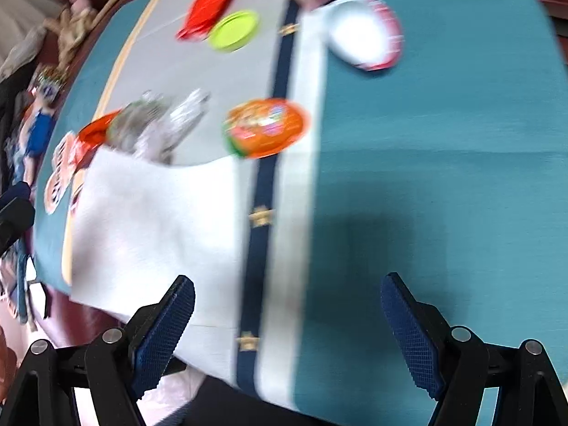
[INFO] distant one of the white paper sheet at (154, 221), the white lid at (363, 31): the white paper sheet
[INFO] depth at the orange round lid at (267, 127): 19.2 centimeters
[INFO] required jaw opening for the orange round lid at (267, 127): 6.2 centimeters
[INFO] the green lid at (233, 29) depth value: 25.9 centimeters
